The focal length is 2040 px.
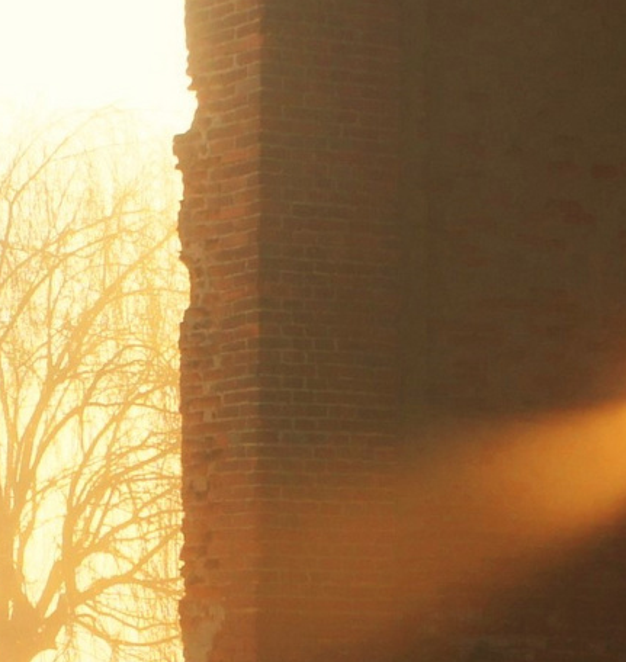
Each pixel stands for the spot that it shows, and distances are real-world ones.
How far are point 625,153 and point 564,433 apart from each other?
167cm

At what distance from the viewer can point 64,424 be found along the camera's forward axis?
2134cm

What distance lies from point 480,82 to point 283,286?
1.81 m

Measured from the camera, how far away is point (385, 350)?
35.8 ft

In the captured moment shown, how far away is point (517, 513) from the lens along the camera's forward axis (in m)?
11.3

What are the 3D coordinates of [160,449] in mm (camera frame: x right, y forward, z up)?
(-1577, 21062, -1225)

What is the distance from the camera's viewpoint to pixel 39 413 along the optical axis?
2126 cm

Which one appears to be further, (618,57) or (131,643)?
(131,643)

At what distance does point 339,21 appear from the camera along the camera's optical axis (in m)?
11.0

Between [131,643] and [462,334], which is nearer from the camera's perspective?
[462,334]

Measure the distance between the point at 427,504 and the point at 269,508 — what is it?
1.03 meters

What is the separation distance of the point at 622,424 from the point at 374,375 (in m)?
1.64

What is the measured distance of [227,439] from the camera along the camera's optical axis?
1066 centimetres

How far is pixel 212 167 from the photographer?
1095cm

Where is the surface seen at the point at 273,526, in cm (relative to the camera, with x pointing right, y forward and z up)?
(-20, 1048, -100)

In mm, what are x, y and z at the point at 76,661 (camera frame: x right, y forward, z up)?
(-2402, 20584, -3360)

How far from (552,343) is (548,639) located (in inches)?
64.5

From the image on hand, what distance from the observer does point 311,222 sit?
35.4 feet

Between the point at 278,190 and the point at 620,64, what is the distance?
2.43m

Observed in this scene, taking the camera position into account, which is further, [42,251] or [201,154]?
[42,251]

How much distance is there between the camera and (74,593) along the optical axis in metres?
21.1
